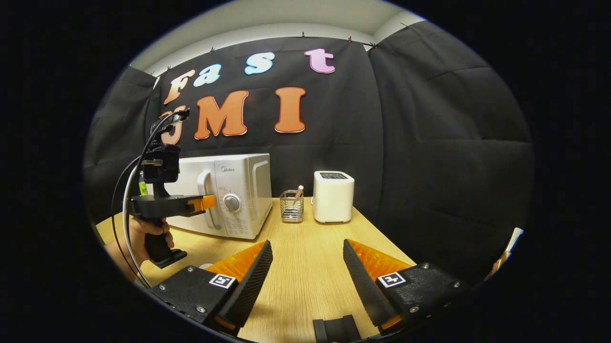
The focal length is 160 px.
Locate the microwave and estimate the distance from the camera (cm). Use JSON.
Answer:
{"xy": [238, 190], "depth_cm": 31.0}

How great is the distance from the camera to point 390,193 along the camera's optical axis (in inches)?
27.51

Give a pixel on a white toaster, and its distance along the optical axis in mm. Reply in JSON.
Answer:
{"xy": [333, 196], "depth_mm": 428}

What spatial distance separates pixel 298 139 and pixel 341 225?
49.5 cm

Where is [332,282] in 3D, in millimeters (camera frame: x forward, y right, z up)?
(206, 47, -221)

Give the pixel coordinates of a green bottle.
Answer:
(142, 186)

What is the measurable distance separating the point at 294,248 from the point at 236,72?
3.351 ft

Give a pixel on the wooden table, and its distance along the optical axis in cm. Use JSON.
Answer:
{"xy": [310, 267], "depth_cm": 25.8}

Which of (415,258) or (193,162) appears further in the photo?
(415,258)

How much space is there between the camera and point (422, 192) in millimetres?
532

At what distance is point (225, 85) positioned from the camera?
0.632m

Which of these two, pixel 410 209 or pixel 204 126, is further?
pixel 204 126

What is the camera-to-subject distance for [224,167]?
298 millimetres

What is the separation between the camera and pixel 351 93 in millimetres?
694

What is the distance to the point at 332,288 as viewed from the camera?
0.626ft

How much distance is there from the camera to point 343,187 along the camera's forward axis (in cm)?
41.9

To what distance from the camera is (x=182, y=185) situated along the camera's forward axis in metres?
0.302

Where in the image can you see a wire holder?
(291, 212)

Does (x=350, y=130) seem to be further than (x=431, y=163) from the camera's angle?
Yes

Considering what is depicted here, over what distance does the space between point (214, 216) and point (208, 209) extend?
0.103ft

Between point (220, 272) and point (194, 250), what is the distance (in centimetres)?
32.6

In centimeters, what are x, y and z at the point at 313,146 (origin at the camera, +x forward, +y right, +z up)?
(73.5, 3.4, 16.5)
